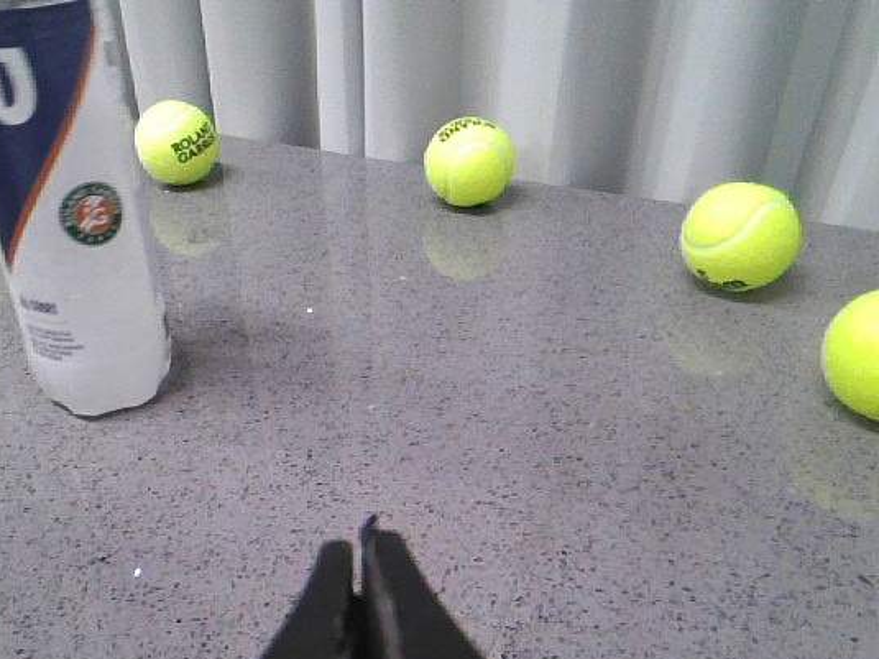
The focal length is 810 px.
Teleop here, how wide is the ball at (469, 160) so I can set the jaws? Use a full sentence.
The real-world width of the ball at (469, 160) is close to 6.8 cm.

